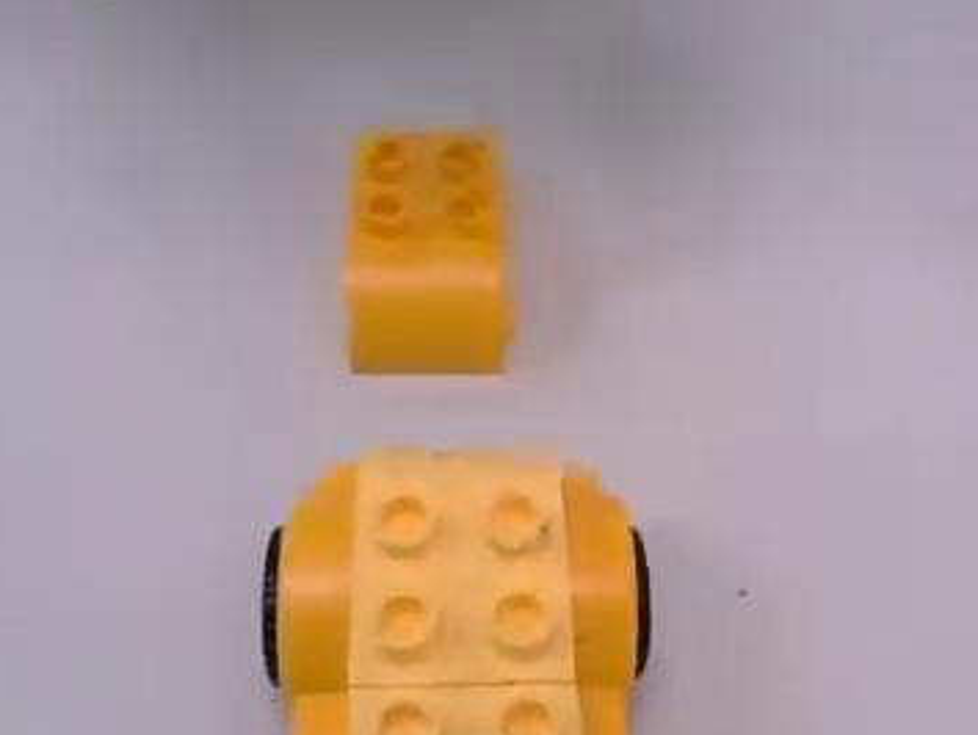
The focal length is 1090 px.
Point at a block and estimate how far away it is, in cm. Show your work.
Location: (426, 258)
Edge pixels: (346, 252), (506, 252)
Span in pixels = 506 − 346 = 160 px
True span ≈ 3.1 cm
Depth = focal length × true span / span in pixels = 1090 × 3.1 / 160 = 21.1 cm
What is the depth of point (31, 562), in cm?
19.2
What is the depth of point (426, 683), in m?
0.15
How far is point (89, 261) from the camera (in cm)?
23.0
